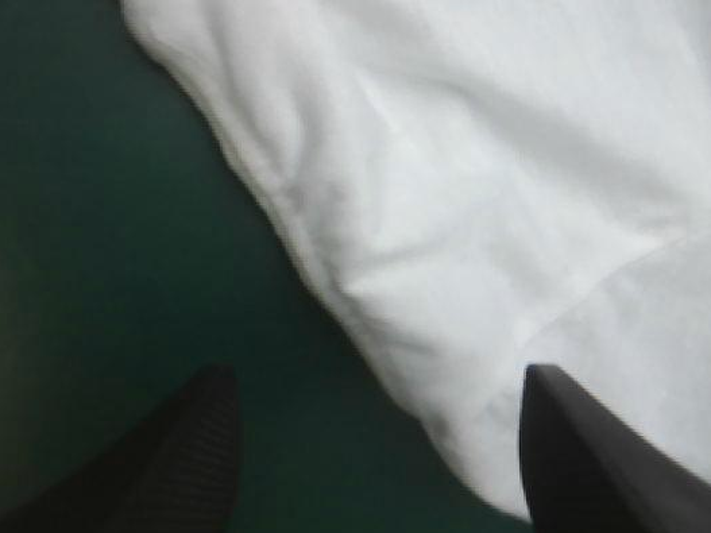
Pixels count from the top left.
In the depth comparison of the spot at pixel (509,479) and the spot at pixel (120,54), the closer one is the spot at pixel (120,54).
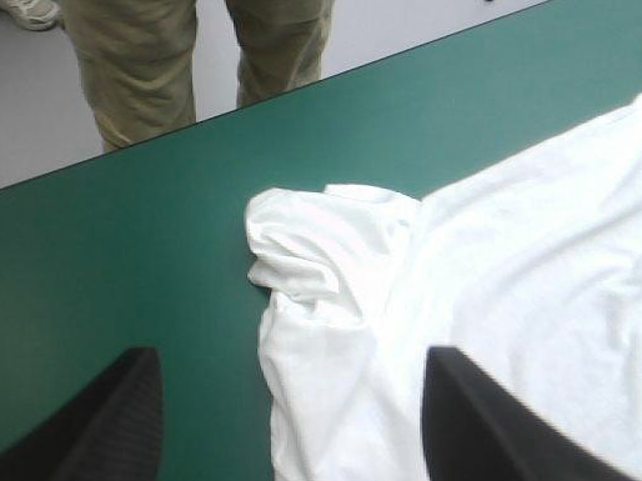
In the depth comparison of the spot at pixel (437,371) and the spot at pixel (146,266), the closer one is the spot at pixel (437,371).
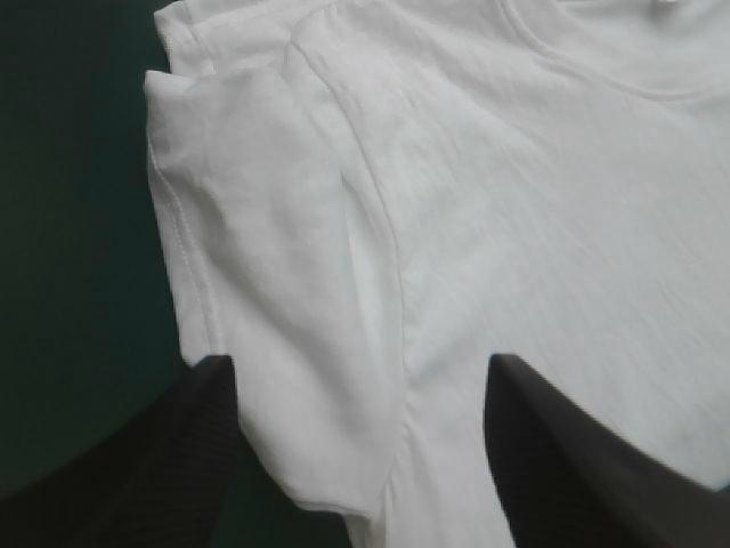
In the depth comparison of the spot at pixel (615,472) and the spot at pixel (487,419), the closer one is the spot at pixel (615,472).
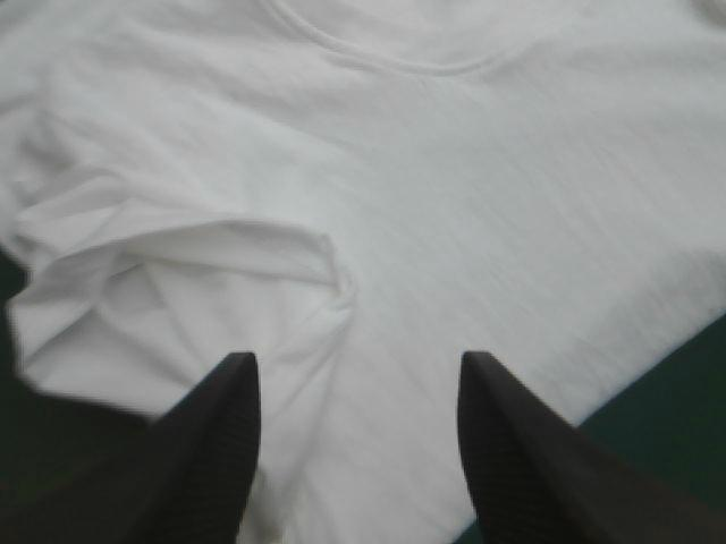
In the depth comparison of the spot at pixel (344,360) and the spot at pixel (723,50), the closer one is the spot at pixel (344,360).
